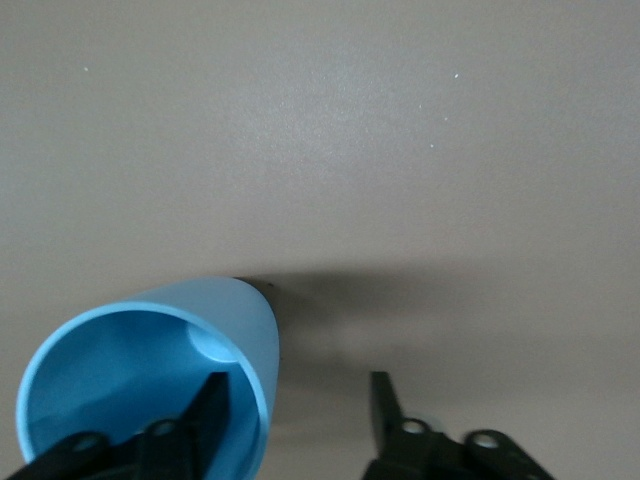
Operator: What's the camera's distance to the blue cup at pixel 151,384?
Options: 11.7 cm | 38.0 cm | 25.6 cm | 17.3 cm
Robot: 17.3 cm
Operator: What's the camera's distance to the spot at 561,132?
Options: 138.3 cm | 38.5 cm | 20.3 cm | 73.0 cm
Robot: 20.3 cm
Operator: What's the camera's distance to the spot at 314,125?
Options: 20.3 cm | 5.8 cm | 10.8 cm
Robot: 20.3 cm
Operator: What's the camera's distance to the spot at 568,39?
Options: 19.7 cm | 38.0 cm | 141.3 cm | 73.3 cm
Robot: 19.7 cm
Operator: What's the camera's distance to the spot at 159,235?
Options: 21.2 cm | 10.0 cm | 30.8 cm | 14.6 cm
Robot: 21.2 cm
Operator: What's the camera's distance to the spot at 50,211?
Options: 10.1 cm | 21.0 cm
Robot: 21.0 cm
